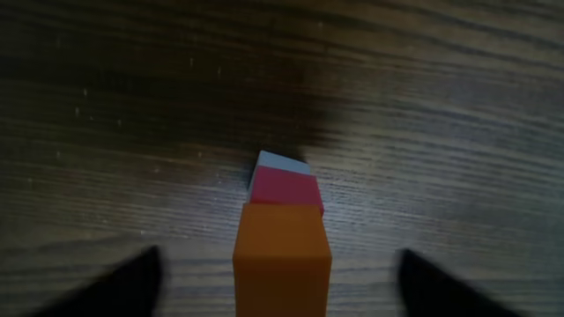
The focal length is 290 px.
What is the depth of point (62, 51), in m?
0.13
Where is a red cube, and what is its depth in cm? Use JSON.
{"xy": [286, 187], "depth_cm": 11.2}
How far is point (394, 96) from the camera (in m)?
0.14
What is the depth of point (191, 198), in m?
0.15
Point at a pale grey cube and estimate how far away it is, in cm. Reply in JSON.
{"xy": [282, 163], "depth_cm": 14.1}
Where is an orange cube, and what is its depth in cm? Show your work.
Position in the image: (282, 255)
Endpoints: (233, 260), (330, 260)
Size in the image = 330 - 233 = 97 px
Actual size ~ 2.6 cm
Distance = focal length * actual size / size in the image = 290 * 2.6 / 97 = 7.8 cm
